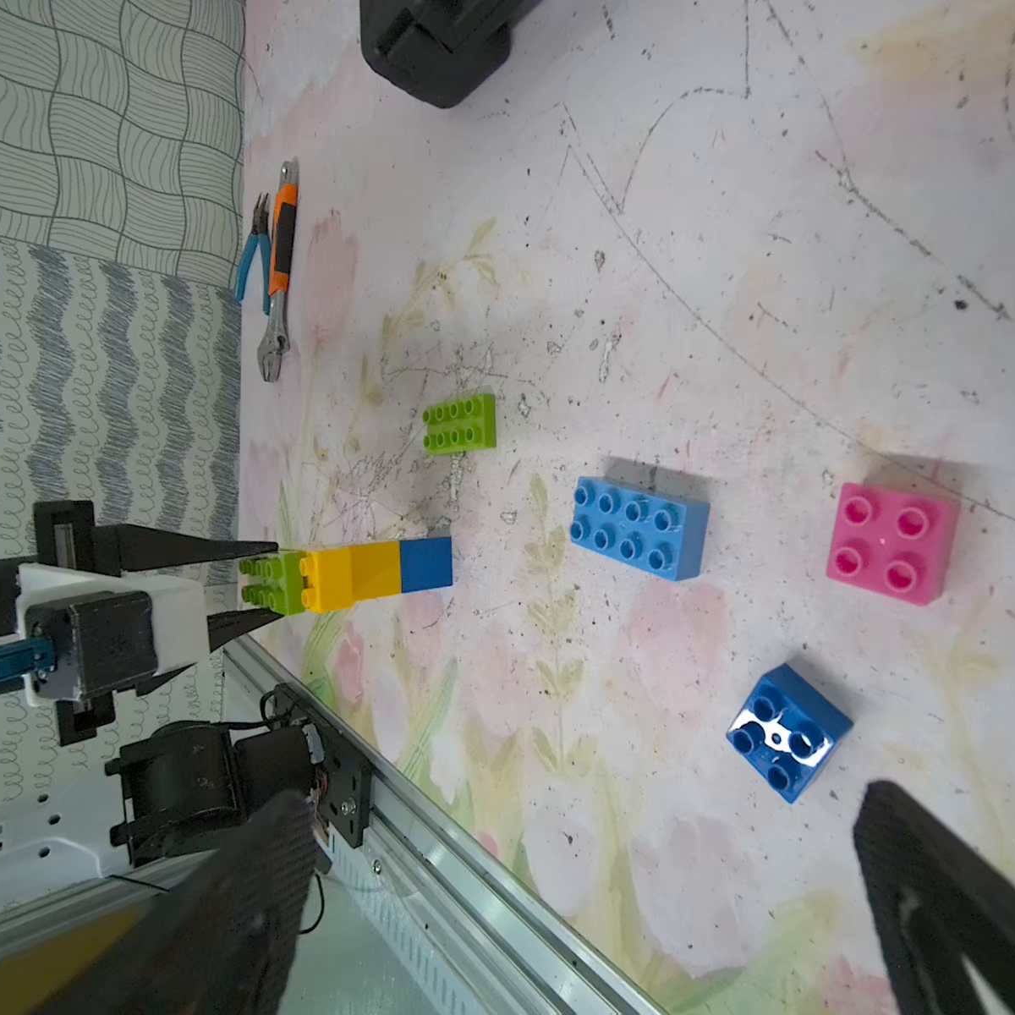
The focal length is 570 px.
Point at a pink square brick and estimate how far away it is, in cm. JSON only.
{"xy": [892, 530], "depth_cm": 18.3}
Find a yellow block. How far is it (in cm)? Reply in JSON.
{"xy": [328, 573], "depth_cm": 31.3}
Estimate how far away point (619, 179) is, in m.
0.284
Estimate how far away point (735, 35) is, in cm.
24.0
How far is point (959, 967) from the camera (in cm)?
7.8
